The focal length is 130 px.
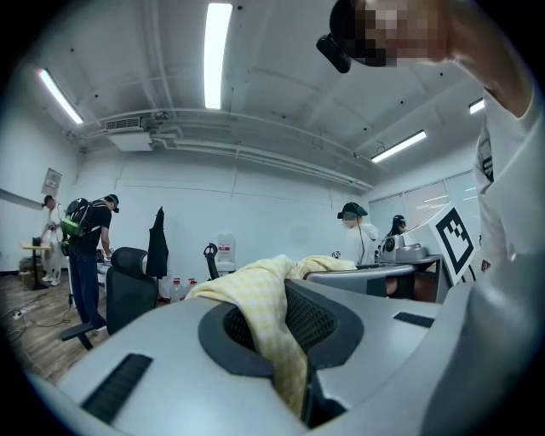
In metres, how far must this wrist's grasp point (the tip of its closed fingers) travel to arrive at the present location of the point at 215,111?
2.036

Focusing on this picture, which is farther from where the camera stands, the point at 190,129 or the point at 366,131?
the point at 366,131

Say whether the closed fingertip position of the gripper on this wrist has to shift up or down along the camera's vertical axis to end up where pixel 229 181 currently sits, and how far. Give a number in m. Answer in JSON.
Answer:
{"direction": "up", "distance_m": 0.689}

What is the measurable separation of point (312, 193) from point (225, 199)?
1.924m

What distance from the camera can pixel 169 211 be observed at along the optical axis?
186.8cm

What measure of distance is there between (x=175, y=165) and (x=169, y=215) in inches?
38.27

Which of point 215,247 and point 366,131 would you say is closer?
point 215,247

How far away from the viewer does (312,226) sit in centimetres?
270.1

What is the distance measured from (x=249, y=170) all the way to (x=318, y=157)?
1754 millimetres

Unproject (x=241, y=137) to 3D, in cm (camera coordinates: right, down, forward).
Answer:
(-63.3, -161.5, 238.6)

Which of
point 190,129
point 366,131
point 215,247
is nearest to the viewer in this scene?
point 215,247

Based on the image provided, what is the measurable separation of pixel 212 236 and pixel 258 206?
38.68 inches

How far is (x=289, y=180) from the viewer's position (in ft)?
9.024

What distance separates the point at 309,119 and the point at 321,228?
228.0cm

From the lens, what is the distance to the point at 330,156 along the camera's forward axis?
10.071 ft

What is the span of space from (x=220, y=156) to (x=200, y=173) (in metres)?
0.539

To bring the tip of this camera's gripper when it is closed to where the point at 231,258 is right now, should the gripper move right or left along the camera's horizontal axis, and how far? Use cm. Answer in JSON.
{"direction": "left", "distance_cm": 66.5}

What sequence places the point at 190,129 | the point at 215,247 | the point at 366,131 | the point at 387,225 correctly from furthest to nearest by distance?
the point at 387,225 > the point at 366,131 > the point at 190,129 > the point at 215,247

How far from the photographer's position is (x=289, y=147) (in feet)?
8.938

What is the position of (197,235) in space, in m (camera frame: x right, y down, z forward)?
(-1.249, 0.335, 1.957)

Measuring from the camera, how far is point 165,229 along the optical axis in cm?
178.8

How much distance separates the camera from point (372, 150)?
8.491 ft

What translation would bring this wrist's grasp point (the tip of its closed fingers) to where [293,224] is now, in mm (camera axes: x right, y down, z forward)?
(422, 127, 2458)

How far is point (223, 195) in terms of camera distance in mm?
2233

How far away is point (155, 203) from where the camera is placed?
179.6 cm

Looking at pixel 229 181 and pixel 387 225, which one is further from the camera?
pixel 387 225

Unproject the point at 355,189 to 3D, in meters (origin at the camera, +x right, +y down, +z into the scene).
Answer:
(2.570, -0.802, 3.519)
